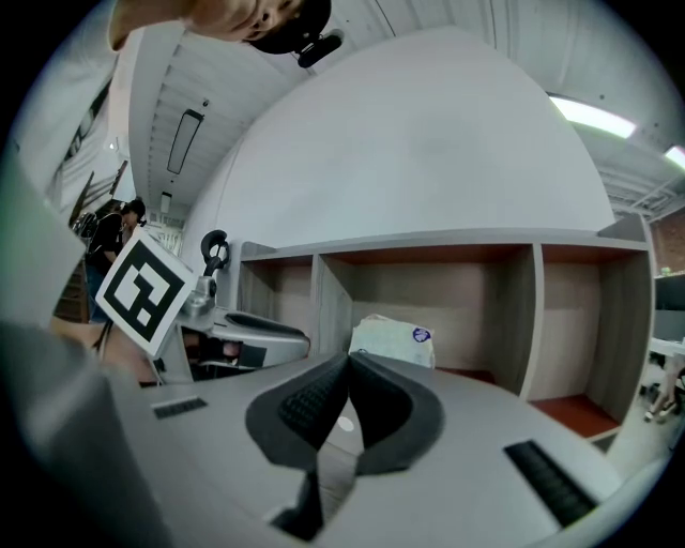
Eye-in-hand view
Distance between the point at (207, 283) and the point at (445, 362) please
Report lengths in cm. 38.4 centimeters
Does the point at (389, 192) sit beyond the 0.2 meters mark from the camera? yes
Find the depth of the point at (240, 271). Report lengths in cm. 42.2 centimeters
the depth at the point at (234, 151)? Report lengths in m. 1.245 meters
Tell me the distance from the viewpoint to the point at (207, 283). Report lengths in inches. 5.3 inches
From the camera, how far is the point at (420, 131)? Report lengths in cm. 31.5 centimeters
